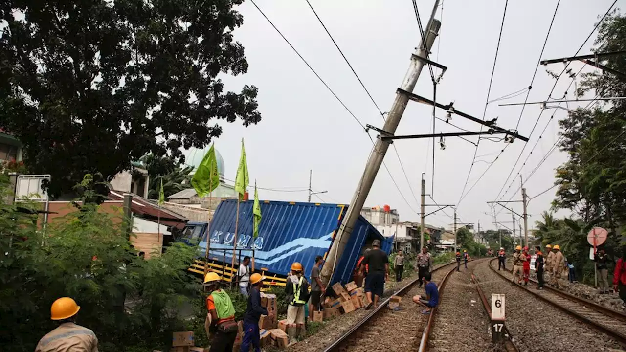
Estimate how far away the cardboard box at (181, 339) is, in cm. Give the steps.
Edge pixels: (172, 338), (194, 338)
Actual size ~ 34.3 cm
Size in the image = 194 - 172 = 22 px
Focal length ~ 440 px
Distance = focal length * actual size / size in the image = 440 * 34.3 / 22 = 686.0 cm
